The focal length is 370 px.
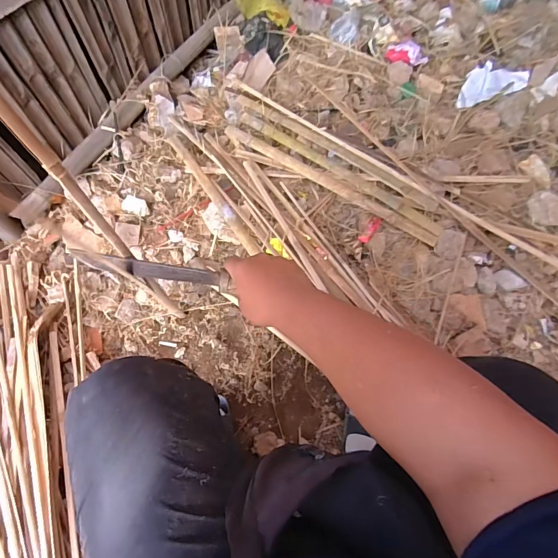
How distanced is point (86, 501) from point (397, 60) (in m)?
1.190

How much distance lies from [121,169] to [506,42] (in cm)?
109.0

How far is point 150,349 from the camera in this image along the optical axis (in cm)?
80.4

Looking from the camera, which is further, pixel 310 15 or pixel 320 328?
pixel 310 15

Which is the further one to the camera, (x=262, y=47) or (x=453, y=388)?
(x=262, y=47)

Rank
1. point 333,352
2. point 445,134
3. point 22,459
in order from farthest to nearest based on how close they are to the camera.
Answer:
point 445,134, point 22,459, point 333,352

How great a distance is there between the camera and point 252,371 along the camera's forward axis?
80.6 cm

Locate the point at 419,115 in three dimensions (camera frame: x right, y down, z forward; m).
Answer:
(0.342, -0.401, 1.040)

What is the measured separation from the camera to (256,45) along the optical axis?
1.120m

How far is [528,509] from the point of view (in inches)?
8.60

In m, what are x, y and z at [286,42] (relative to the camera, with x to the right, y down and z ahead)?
(0.010, -0.644, 1.123)

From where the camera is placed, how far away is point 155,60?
1.006m

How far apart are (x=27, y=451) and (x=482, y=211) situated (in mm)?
1099

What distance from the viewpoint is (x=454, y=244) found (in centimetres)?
91.3

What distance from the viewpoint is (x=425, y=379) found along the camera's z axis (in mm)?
287

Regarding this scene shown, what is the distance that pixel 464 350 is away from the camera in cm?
81.0

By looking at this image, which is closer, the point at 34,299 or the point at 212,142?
the point at 34,299

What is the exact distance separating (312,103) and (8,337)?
3.081 ft

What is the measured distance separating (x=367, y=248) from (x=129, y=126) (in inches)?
25.96

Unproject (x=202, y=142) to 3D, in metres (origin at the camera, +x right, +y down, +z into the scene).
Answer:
(-0.198, -0.336, 0.962)

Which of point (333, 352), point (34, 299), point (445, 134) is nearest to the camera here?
point (333, 352)

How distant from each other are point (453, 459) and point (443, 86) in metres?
1.054

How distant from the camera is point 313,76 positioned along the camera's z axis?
1083 millimetres
